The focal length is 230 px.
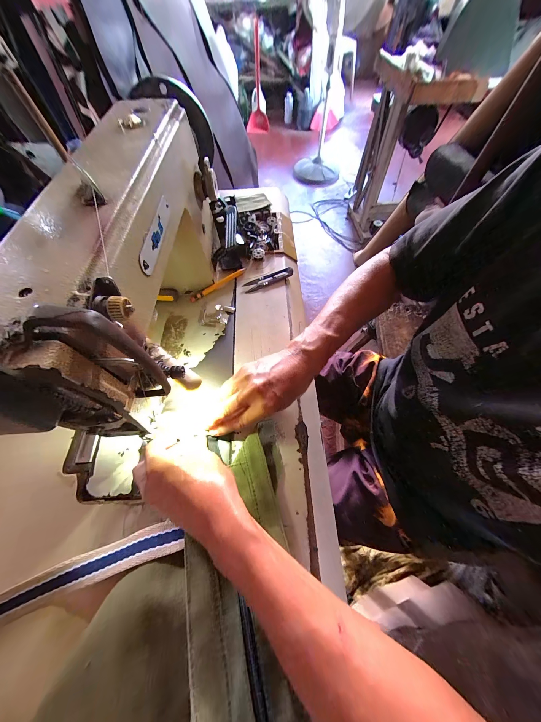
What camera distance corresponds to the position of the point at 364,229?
1724mm

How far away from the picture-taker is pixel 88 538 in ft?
0.823

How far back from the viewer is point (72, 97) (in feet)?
1.976

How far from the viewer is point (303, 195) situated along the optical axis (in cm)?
204.2

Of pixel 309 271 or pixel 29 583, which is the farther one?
pixel 309 271

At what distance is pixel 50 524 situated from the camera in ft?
0.865

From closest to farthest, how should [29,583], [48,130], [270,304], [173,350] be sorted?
[29,583] < [173,350] < [270,304] < [48,130]

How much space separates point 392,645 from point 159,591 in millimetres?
193

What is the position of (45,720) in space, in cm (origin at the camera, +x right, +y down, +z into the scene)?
(-17.2, 27.5, 17.6)

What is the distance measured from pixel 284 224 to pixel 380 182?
147.0 centimetres

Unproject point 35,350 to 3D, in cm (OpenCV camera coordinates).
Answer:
(-11.9, -0.5, 11.6)

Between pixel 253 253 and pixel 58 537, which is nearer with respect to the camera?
pixel 58 537

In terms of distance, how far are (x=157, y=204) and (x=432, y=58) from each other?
5.474 ft

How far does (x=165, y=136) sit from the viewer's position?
26.9cm

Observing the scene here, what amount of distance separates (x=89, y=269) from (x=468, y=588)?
113.8 centimetres

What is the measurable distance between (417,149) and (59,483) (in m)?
2.139

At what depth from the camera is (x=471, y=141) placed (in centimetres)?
79.8

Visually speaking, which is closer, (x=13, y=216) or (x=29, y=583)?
(x=29, y=583)

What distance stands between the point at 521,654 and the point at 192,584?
2.488ft

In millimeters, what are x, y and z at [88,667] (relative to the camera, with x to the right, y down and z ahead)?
(-148, 249, 187)

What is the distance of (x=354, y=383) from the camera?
50.5 cm

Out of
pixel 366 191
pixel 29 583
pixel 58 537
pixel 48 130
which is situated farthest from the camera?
pixel 366 191

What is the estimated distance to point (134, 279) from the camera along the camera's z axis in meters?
0.189
